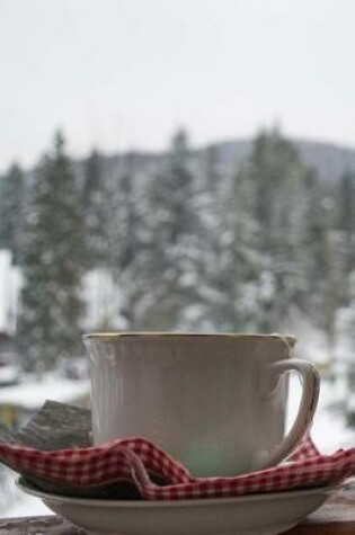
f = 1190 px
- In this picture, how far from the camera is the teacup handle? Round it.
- 56 centimetres.
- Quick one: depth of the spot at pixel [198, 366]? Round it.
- That's 54 centimetres.
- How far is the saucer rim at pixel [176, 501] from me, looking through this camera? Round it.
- About 49 centimetres from the camera.
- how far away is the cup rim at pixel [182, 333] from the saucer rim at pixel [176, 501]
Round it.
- They're about 9 centimetres apart.
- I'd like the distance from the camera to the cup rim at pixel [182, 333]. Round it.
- Close to 55 centimetres.
